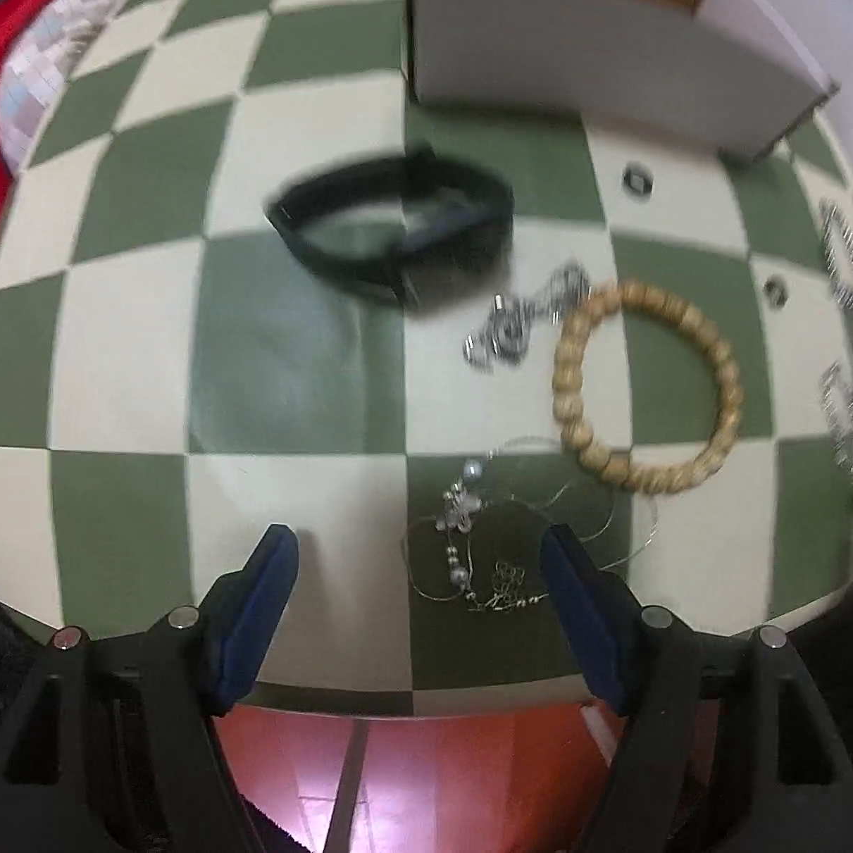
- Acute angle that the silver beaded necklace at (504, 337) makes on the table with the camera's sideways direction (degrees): 44
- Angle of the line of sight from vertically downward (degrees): 3
